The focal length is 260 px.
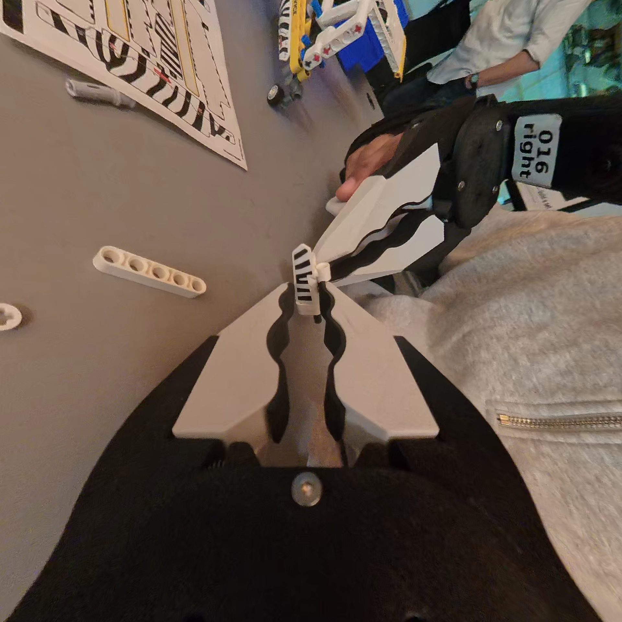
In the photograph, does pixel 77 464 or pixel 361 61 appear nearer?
pixel 77 464

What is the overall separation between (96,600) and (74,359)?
6.9 cm

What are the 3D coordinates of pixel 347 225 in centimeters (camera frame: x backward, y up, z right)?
(-14.5, 4.7, 2.0)

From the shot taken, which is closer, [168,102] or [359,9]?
[168,102]

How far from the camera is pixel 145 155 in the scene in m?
0.120

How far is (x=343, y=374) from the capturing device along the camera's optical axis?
8.0 cm

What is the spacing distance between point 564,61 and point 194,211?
6816 mm

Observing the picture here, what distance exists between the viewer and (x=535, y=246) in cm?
26.2

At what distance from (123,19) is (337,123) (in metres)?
0.275

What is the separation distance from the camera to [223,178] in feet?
0.509

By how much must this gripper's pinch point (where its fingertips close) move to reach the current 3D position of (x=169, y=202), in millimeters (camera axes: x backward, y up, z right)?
(29, 37, -67)

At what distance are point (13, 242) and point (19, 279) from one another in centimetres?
1.2

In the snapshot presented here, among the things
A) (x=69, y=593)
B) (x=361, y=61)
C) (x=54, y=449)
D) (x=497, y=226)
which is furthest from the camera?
(x=361, y=61)

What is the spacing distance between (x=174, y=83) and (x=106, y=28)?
0.030 metres

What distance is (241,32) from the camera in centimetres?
21.3

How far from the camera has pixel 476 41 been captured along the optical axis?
138.7cm

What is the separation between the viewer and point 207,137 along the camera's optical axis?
0.494ft

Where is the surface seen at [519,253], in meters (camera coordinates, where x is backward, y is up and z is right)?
(-0.269, 0.060, 0.215)

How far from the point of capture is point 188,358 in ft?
0.279

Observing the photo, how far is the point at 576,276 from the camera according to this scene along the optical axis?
20.9 centimetres

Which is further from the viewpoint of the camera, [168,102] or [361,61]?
[361,61]

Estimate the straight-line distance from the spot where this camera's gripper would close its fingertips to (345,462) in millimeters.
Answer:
120

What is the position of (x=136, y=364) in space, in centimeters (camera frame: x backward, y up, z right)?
(-9.7, -2.0, -6.5)

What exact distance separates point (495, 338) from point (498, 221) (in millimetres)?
188

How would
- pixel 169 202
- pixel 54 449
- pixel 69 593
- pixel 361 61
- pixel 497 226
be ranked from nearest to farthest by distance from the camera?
pixel 69 593 → pixel 54 449 → pixel 169 202 → pixel 497 226 → pixel 361 61

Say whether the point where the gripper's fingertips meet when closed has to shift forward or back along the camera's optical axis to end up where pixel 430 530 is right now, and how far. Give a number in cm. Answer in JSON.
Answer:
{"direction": "back", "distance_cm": 10.8}

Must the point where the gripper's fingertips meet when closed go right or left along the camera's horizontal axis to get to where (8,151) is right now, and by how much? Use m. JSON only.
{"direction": "left", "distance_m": 0.097}
